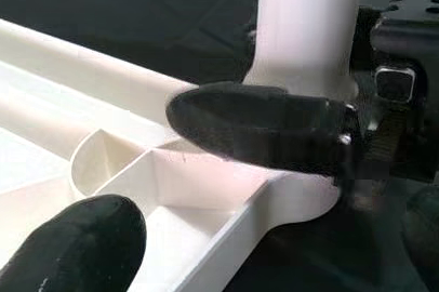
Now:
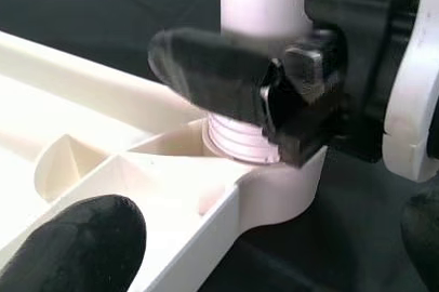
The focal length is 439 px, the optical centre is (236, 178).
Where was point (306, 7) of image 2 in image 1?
moved
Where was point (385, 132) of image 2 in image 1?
moved
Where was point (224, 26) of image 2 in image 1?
moved
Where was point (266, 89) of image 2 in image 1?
moved
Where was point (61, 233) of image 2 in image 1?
on the gripper
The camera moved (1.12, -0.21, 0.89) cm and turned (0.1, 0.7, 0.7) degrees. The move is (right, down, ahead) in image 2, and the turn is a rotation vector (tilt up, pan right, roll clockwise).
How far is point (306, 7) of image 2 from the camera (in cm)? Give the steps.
Match in image 1: it moved, so can't triangulate
Estimated depth ≈ 13.0 cm
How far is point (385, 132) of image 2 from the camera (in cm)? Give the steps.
Match in image 1: it moved, so can't triangulate
Estimated depth ≈ 12.3 cm
